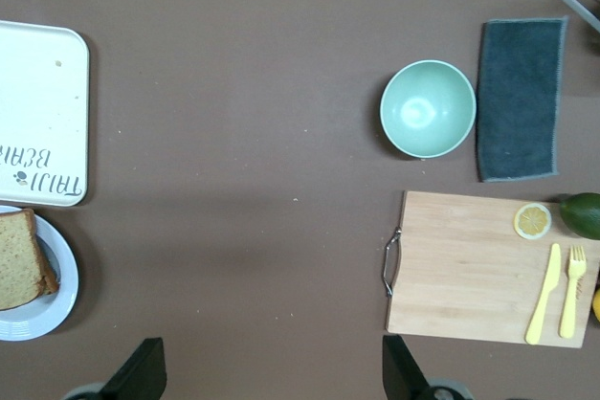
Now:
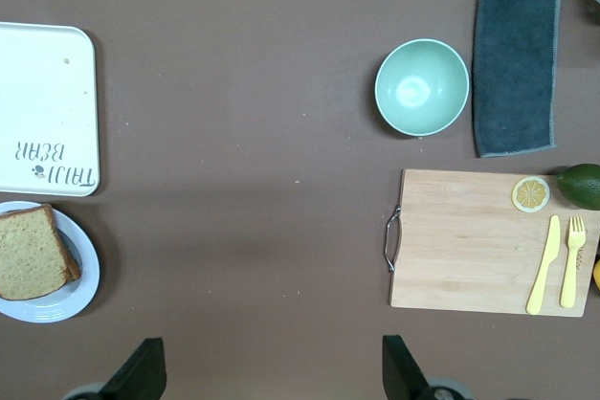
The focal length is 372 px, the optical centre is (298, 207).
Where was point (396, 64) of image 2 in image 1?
[402, 84]
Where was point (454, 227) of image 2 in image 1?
[454, 252]
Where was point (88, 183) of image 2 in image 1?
[74, 192]
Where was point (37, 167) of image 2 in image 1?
[20, 174]
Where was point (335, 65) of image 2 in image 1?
[339, 82]
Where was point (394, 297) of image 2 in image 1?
[391, 322]
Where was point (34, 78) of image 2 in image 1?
[23, 80]
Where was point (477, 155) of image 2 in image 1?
[480, 179]
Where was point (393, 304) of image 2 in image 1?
[390, 330]
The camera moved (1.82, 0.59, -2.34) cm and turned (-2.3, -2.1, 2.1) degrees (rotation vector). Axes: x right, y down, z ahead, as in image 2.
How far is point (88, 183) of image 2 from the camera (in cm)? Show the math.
Match in image 1: (74, 192)
Lens distortion: small
Without the rotation = (74, 192) rotated by (2.3, 2.1, -2.1) degrees = (91, 185)
Shift in x = 91 - 88 = 3 px, too small to triangulate
Depth: about 61.4 cm
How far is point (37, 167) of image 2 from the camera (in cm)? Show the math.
Match in image 1: (20, 174)
Lens distortion: small
Without the rotation = (20, 174) rotated by (2.3, 2.1, -2.1) degrees = (38, 170)
Shift in y = 170 - 167 = 3 px, too small to triangulate
Depth: about 61.2 cm
